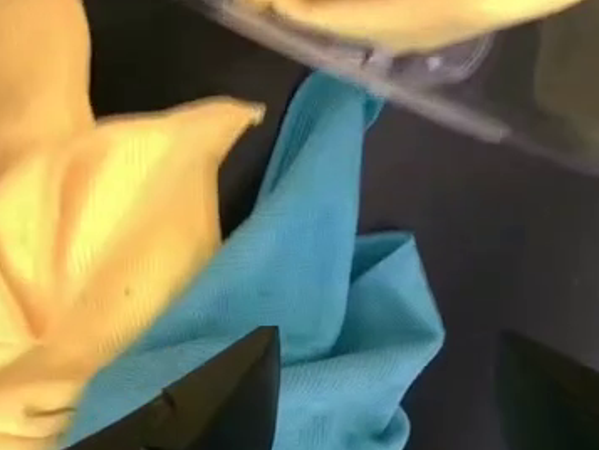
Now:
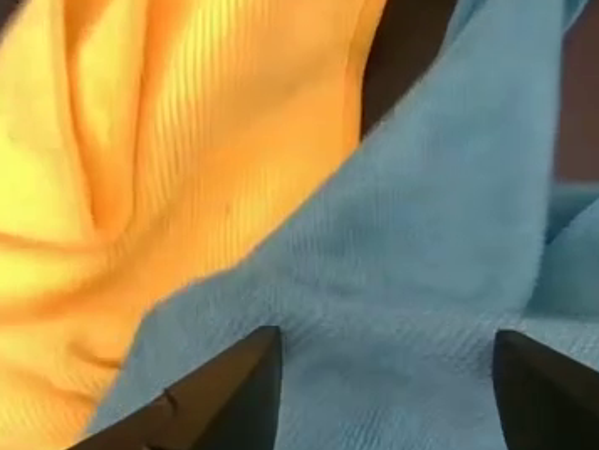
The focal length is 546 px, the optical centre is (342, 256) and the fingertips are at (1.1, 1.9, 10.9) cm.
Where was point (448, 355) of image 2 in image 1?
[301, 389]
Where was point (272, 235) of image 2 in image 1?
[170, 308]
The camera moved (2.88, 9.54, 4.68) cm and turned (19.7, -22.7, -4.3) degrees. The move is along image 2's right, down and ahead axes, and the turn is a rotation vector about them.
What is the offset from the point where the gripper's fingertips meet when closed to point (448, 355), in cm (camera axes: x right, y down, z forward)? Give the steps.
Same point in image 1: (301, 389)
Lens distortion: small
With the camera's turn undone = (301, 389) rotated by (-19.7, 22.7, 4.3) degrees = (517, 637)
Shift in y = 637 - 355 = 282 px
Pixels from centre = 637 - 256 = 381 px
Depth = (focal length * move down - pixels from centre * move ahead) / shift = (546 * 9.54 - 381 * 4.68) / 282 = (5208.84 - 1783.08) / 282 = 3425.76 / 282 = 12.1 cm
Right of the camera = (x - centre x) * depth / focal length = (448 - 342) * 12.1 / 546 = 2.3 cm
Down from the camera = (y - centre y) * depth / focal length = (355 - 256) * 12.1 / 546 = 2.2 cm
Offset = (right, down, depth) - fingertips = (2.3, 2.2, 12.1) - (1.1, 1.9, 10.9) = (1.2, 0.3, 1.2) cm
Between the fingers? maybe
